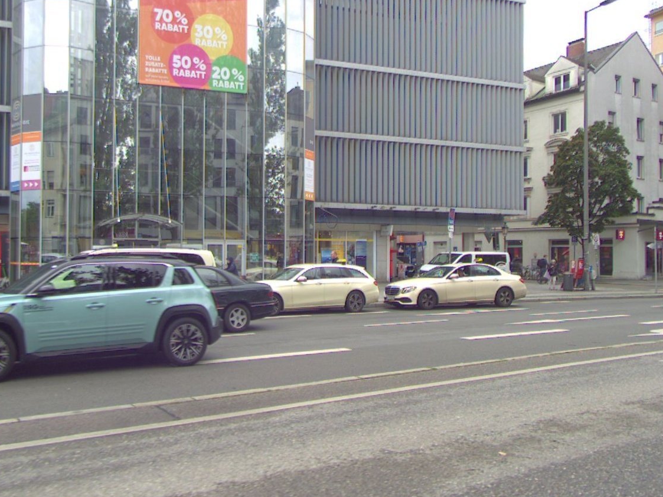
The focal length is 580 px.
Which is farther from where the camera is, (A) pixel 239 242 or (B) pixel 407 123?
(B) pixel 407 123

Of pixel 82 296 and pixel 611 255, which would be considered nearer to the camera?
pixel 82 296

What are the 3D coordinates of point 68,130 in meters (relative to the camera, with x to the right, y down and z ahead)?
(-10.63, -4.62, 22.18)

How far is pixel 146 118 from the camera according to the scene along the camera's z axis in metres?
27.2

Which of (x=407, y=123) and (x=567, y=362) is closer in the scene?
(x=567, y=362)

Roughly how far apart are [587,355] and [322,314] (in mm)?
8120

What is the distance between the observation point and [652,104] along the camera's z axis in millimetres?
56275

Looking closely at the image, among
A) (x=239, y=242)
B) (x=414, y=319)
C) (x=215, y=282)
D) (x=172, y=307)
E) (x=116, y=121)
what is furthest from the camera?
(x=116, y=121)

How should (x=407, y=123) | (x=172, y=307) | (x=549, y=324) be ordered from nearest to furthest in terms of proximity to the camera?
1. (x=172, y=307)
2. (x=549, y=324)
3. (x=407, y=123)

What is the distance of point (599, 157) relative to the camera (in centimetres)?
4492

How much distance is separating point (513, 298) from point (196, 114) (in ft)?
48.1

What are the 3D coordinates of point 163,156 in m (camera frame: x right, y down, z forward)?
(-8.36, -4.39, 27.97)

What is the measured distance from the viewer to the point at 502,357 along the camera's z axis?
321 inches

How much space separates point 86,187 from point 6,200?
7054 millimetres

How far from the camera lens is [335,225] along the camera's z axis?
36.1 meters

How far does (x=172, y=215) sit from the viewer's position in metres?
22.0

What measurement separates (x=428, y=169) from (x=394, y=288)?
19.2 meters

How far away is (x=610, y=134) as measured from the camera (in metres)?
45.8

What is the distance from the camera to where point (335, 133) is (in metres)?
34.1

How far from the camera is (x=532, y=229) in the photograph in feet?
178

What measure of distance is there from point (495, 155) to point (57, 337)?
35.6 m

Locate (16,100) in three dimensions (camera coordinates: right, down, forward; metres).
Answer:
(-12.97, -5.89, 22.24)

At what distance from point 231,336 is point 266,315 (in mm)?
4395
